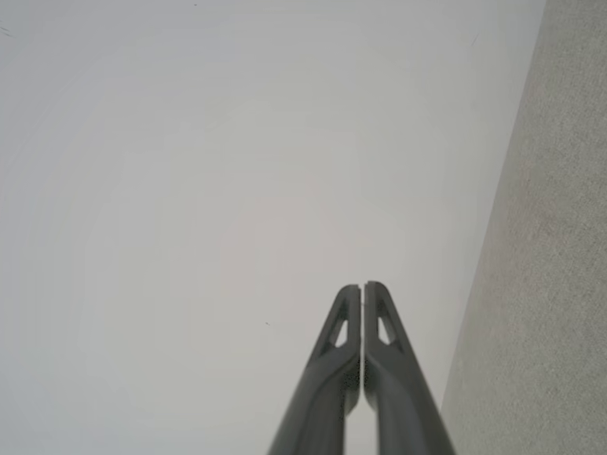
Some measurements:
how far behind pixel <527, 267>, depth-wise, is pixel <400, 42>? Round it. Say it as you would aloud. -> twenty centimetres
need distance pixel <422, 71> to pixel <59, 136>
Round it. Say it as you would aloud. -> forty-eight centimetres
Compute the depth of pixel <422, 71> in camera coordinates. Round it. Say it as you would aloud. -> fifty centimetres
